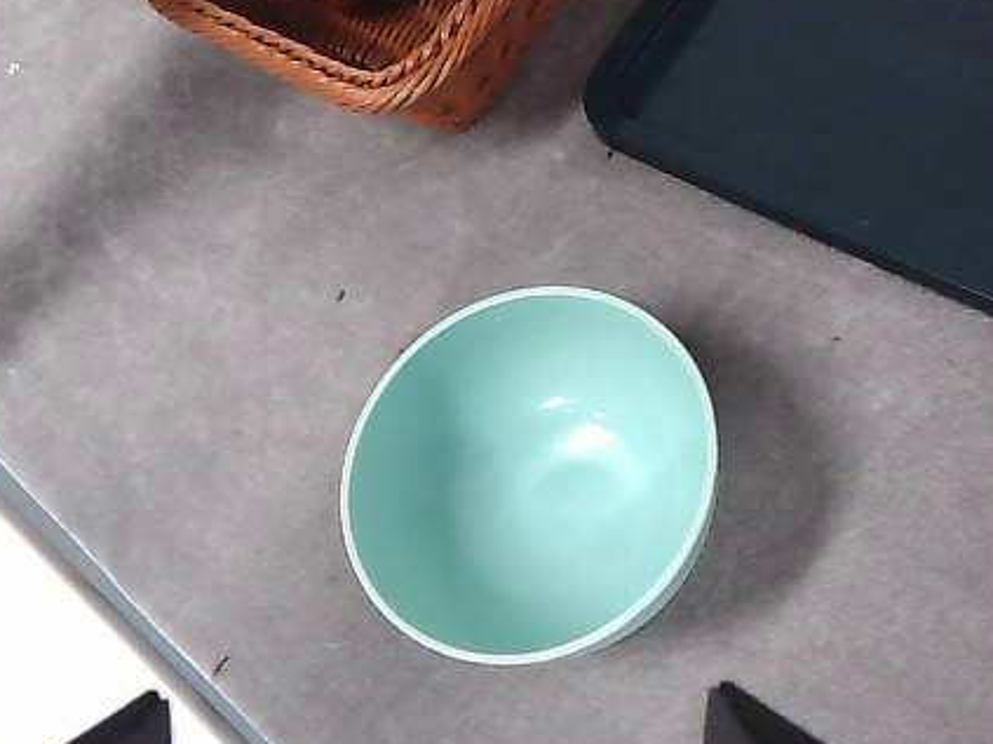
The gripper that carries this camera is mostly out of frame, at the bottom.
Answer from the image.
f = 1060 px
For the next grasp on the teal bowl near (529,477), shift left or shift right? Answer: right
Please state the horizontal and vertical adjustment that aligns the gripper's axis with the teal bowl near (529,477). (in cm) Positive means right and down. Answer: (3.2, 6.5)
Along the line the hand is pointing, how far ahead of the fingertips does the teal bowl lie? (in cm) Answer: 23.9
